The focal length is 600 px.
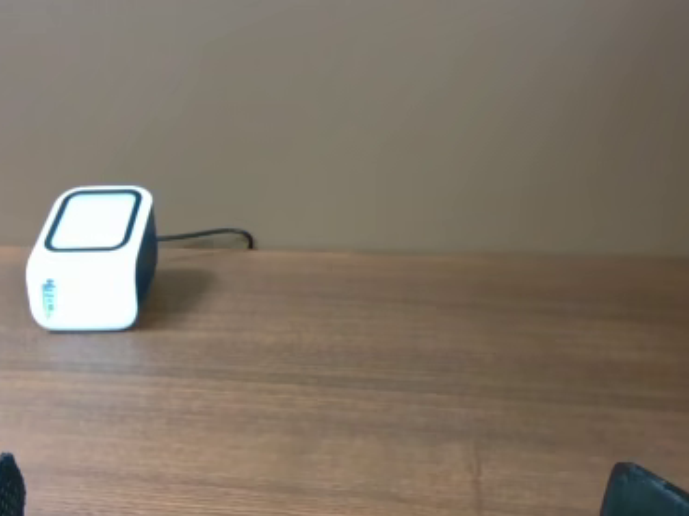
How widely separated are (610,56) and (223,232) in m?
0.40

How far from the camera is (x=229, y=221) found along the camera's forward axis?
631 mm

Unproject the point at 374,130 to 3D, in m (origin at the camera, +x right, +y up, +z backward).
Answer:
(0.028, 0.122, -0.584)

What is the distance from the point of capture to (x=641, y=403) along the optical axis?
1.337 ft

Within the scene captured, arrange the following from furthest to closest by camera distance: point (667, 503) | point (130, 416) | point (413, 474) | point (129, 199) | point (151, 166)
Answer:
point (151, 166) > point (129, 199) > point (130, 416) > point (413, 474) > point (667, 503)

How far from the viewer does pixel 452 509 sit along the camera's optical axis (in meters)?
0.32

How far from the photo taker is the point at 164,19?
546 mm

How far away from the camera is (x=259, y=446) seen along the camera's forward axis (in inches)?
14.38

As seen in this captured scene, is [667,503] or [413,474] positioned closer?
[667,503]

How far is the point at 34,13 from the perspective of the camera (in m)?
0.55

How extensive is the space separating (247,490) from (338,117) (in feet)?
1.20

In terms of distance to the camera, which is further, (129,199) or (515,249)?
(515,249)

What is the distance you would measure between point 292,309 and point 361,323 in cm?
6.4

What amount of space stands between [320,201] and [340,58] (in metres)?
0.14

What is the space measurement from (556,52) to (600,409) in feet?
1.04

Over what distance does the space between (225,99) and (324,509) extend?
39.8cm

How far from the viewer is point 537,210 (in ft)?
2.01

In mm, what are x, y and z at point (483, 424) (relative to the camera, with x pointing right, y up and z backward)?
(88, -106, -387)

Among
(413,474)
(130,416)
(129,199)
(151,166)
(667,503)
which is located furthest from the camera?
(151,166)

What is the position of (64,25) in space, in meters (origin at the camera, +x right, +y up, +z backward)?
(-0.263, 0.218, -0.551)

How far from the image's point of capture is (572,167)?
0.59 metres

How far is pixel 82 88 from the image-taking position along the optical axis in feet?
1.89

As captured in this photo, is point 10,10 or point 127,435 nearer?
point 127,435
